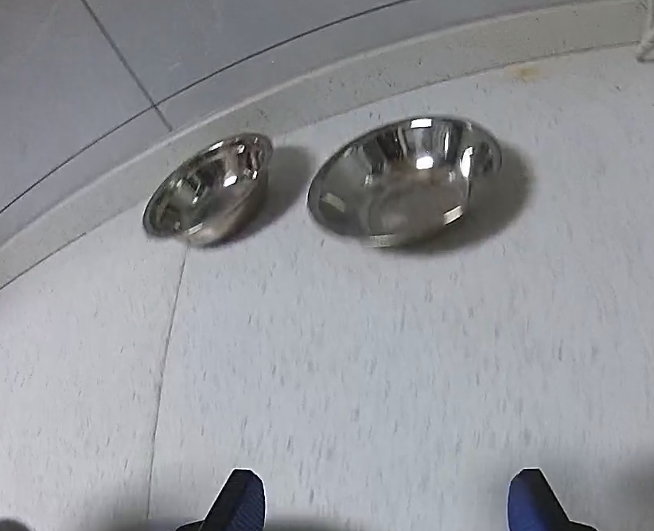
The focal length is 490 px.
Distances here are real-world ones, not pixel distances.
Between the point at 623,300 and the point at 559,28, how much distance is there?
31.3 centimetres

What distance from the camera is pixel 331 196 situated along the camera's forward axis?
0.339 meters

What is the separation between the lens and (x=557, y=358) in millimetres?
209

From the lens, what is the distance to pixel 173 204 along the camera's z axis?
0.432 m

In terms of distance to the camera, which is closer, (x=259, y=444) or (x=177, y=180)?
(x=259, y=444)

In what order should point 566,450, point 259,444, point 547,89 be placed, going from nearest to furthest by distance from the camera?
point 566,450 → point 259,444 → point 547,89

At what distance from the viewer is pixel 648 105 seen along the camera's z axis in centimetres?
31.1

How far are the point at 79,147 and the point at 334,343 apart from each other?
1.313 ft

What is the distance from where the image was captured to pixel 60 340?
16.48 inches

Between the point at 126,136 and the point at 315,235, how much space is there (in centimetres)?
28.0

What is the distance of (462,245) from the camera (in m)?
0.283

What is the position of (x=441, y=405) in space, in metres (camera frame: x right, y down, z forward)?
(0.054, 0.065, 0.219)

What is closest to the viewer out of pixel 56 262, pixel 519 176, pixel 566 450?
pixel 566 450

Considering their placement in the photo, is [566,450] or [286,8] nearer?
[566,450]

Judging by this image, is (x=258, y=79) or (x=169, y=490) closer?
(x=169, y=490)

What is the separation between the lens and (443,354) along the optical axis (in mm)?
237

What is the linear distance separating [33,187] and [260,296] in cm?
38.7

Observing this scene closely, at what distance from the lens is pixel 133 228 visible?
0.490 meters

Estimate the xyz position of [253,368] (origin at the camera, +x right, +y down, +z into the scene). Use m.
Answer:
(-0.044, 0.060, 0.285)

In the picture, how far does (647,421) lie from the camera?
0.556 ft

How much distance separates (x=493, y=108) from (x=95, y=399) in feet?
1.269

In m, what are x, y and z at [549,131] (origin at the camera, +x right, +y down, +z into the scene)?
(0.159, -0.105, 0.328)

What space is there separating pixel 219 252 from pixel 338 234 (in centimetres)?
11.7
